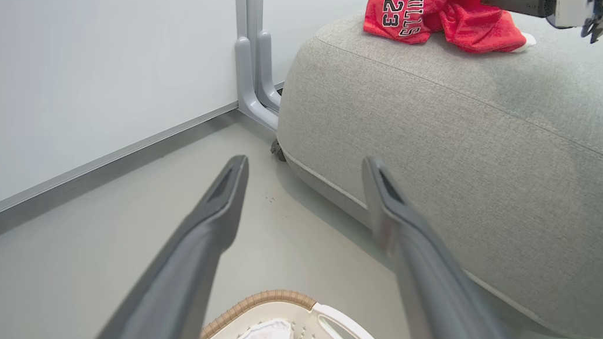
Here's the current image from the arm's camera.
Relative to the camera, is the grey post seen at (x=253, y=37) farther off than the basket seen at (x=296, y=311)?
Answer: Yes
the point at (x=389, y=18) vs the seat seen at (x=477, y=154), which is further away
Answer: point at (x=389, y=18)
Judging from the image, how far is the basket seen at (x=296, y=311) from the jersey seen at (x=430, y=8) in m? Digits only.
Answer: 0.417
